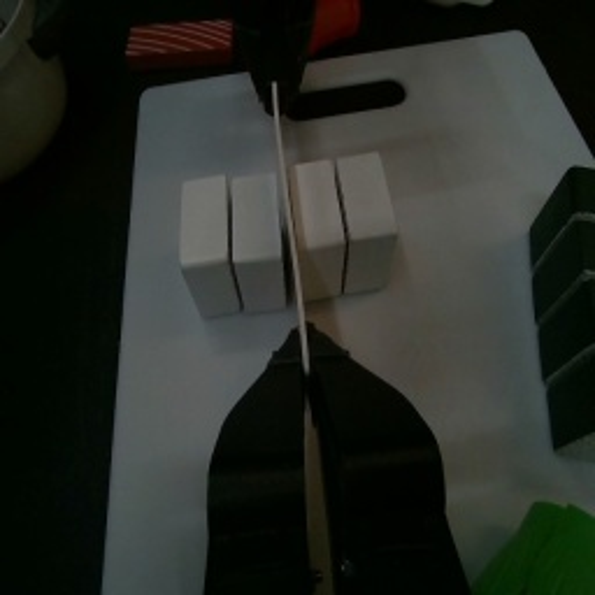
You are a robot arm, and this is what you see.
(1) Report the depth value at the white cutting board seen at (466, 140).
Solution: 20.8 cm
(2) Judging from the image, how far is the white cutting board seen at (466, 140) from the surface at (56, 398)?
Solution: 23.4 cm
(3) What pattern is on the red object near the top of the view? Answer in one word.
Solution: Stripes
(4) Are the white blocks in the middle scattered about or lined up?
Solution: Lined up in a row
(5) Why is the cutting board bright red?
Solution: The cutting board isn't red; it's white.
